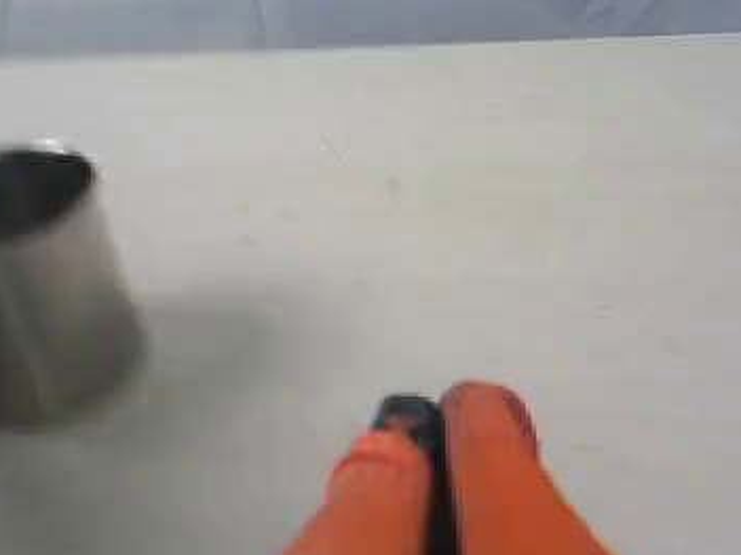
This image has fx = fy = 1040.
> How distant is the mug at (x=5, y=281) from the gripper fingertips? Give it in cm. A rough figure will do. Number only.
31
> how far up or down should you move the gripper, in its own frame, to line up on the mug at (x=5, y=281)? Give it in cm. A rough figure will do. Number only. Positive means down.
9
